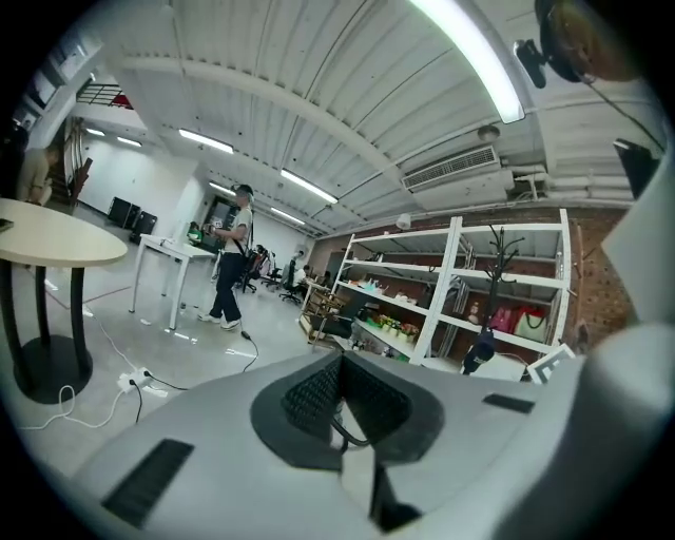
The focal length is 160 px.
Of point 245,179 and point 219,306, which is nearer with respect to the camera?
point 219,306

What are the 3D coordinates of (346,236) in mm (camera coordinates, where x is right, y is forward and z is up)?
(176, 4976, 1076)

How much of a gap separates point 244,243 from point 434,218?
2.831 metres

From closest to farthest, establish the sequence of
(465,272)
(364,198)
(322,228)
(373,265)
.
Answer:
(465,272) < (373,265) < (364,198) < (322,228)

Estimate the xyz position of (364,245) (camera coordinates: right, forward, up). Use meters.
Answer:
(0.463, 3.102, 0.504)

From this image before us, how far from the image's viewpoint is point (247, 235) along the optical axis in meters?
1.642

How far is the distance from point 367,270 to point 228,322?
2518 mm

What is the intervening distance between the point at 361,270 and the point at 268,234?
378.5 cm

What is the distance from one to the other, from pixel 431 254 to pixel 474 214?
0.856 meters

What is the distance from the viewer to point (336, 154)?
7.533ft

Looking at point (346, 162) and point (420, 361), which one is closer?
point (420, 361)

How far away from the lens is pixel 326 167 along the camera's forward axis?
2.699 m

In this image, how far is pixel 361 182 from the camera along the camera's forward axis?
2.721 m

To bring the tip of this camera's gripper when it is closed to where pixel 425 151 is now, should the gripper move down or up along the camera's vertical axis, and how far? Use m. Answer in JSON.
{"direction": "up", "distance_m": 1.615}

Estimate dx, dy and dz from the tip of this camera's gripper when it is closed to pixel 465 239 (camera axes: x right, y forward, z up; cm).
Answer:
(133.0, 133.4, 38.4)

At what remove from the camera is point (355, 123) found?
5.295 feet

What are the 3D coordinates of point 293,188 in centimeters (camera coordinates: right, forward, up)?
(-123.6, 382.4, 216.7)

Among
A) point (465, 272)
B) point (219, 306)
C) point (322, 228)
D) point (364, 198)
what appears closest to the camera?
point (465, 272)

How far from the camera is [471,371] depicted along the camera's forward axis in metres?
0.748

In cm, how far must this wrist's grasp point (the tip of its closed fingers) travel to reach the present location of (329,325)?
196.7

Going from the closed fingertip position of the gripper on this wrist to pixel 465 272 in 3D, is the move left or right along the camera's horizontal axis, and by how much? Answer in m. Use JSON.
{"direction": "right", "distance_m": 1.074}

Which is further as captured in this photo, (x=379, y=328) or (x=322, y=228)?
(x=322, y=228)

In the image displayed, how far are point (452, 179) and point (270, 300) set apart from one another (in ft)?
14.499

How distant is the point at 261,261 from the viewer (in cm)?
389.1

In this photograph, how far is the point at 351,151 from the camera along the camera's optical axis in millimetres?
2128

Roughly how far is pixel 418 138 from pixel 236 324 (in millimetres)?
3185

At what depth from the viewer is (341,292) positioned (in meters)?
3.958
